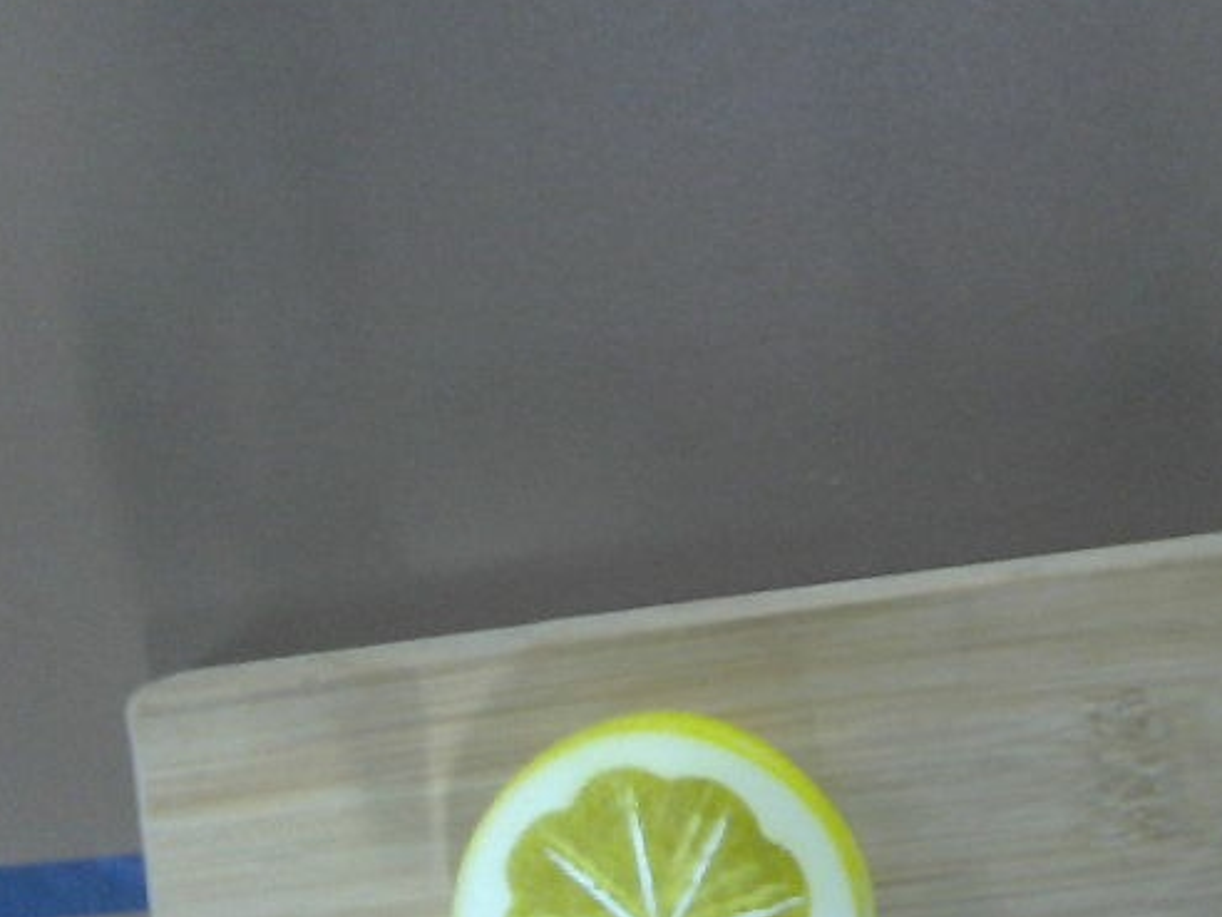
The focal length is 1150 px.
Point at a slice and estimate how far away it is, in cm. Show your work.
Position in the image: (661, 863)
Endpoints: (465, 857), (860, 857)
Apparent size = 860 - 465 = 395 px
True size ≈ 5.5 cm
Distance = focal length * true size / apparent size = 1150 * 5.5 / 395 = 16.0 cm
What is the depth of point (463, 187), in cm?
20.1
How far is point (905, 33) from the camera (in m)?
0.20
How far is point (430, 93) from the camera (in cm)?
20.2
